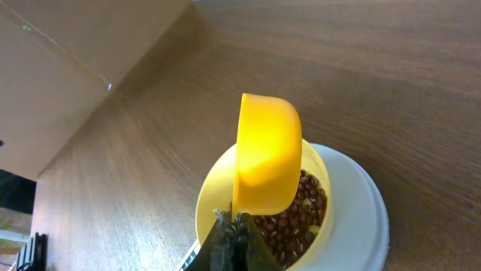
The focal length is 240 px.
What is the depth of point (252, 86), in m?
0.412
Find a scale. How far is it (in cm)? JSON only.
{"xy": [356, 248], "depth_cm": 17.7}
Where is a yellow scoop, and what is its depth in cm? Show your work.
Pixel: (269, 135)
Edge pixels: (264, 214), (273, 97)
Apparent size = √((273 − 264)² + (214 − 97)²) = 117 px
Actual size ≈ 5.8 cm
Distance from the camera = focal length × actual size / apparent size = 240 × 5.8 / 117 = 11.9 cm
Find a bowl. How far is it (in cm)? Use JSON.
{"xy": [214, 199], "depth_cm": 23.1}
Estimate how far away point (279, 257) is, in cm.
19.2
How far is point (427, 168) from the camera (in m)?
0.211
